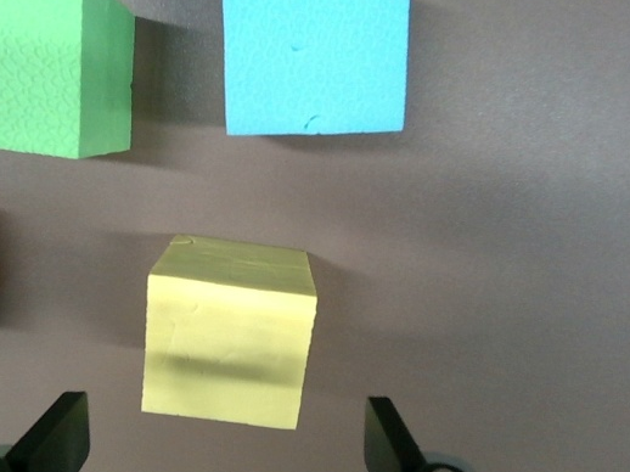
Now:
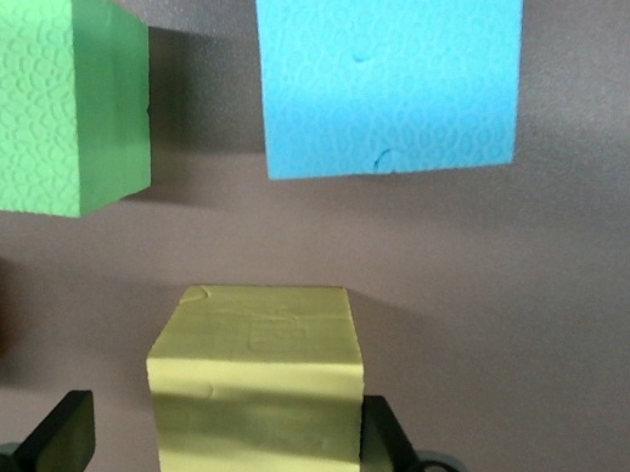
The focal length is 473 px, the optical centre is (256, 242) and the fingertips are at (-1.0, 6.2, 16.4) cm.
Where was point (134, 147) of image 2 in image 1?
[119, 113]
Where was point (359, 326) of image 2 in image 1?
[315, 276]
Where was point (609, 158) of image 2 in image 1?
[493, 144]
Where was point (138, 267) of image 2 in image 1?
[116, 219]
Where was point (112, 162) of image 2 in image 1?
[103, 121]
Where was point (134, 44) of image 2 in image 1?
[124, 29]
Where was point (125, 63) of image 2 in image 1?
[116, 43]
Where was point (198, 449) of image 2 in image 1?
[178, 355]
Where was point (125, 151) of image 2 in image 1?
[113, 115]
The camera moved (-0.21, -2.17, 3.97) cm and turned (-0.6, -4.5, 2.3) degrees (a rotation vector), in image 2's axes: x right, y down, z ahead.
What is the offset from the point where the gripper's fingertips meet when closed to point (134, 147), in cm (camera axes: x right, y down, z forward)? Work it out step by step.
In image 1: (119, 113)
Lens distortion: small
With the camera's turn undone = (119, 113) rotated by (0.6, 4.5, -2.3) degrees = (153, 115)
Shift in y = 115 - 147 = -32 px
Pixels from centre = 115 - 242 = -127 px
Depth = (focal length * move down - pixels from centre * move ahead) / shift = (473 * (-2.17) - (-127) * 3.97) / (-32) = (-1026.41 - (-504.19)) / (-32) = -522.22 / (-32) = 16.3 cm
Right of the camera = (x - centre x) * depth / focal length = (134 - 256) * 16.3 / 473 = -4.2 cm
Down from the camera = (y - centre y) * depth / focal length = (147 - 242) * 16.3 / 473 = -3.3 cm
Offset = (right, down, depth) - fingertips = (-4.2, -3.3, 16.3) - (-1.0, 6.2, 16.4) = (-3.2, -9.5, -0.1) cm
Between the fingers? no
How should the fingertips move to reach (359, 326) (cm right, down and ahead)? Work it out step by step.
In image 1: (315, 276)
Lens distortion: small
With the camera's turn undone = (315, 276) rotated by (0.6, 4.5, -2.3) degrees = (354, 268)
Shift in y = 268 - 326 = -58 px
Pixels from centre = 268 - 242 = 26 px
Depth = (focal length * move down - pixels from centre * move ahead) / shift = (473 * (-2.17) - 26 * 3.97) / (-58) = (-1026.41 - 103.22) / (-58) = -1129.63 / (-58) = 19.5 cm
Right of the camera = (x - centre x) * depth / focal length = (359 - 256) * 19.5 / 473 = 4.2 cm
Down from the camera = (y - centre y) * depth / focal length = (326 - 242) * 19.5 / 473 = 3.5 cm
Offset = (right, down, depth) - fingertips = (4.2, 3.5, 19.5) - (-1.0, 6.2, 16.4) = (5.2, -2.7, 3.1) cm
Between the fingers? no
